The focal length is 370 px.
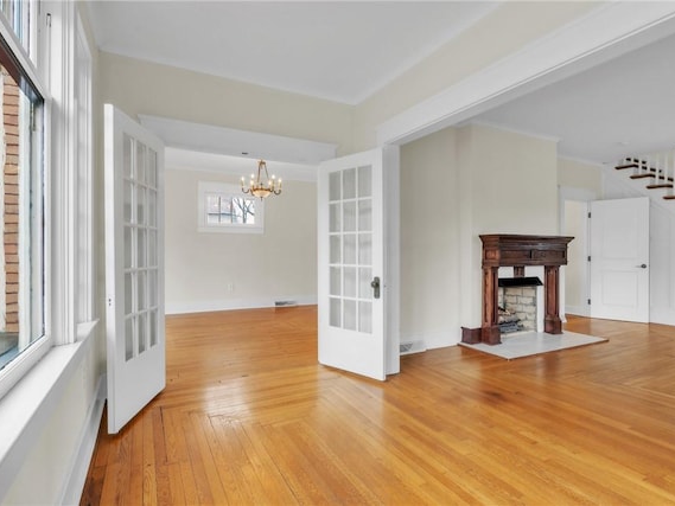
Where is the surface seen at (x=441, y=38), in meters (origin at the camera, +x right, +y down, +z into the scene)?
(0.79, -1.62, 2.81)

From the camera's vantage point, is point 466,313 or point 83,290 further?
point 466,313

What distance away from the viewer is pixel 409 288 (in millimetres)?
4205

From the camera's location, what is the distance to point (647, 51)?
3048 millimetres

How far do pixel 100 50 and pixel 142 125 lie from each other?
24.2 inches

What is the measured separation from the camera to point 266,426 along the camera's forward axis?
2425mm

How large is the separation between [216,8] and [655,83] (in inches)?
158

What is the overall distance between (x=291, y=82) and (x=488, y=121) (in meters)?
2.55

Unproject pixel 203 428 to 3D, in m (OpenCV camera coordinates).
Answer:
(-0.88, 1.14, 2.38)

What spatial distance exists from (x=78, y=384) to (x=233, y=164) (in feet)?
16.4

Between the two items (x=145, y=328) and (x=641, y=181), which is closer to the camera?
(x=145, y=328)

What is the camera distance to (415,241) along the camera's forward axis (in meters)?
4.27

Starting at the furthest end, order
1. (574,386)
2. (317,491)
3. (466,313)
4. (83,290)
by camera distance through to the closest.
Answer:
(466,313), (574,386), (83,290), (317,491)

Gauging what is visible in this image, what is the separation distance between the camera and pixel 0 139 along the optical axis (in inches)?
48.4

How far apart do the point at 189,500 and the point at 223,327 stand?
3.80 m

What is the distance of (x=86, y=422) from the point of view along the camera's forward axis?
2.05 m

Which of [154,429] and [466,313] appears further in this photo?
[466,313]

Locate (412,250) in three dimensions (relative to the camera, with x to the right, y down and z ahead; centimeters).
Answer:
(85, -3, 424)

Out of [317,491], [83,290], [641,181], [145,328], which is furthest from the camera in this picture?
[641,181]

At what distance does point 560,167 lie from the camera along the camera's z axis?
6.32m

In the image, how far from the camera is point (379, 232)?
3.28 metres

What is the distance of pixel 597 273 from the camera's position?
6505mm

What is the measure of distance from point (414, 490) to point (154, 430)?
1631mm
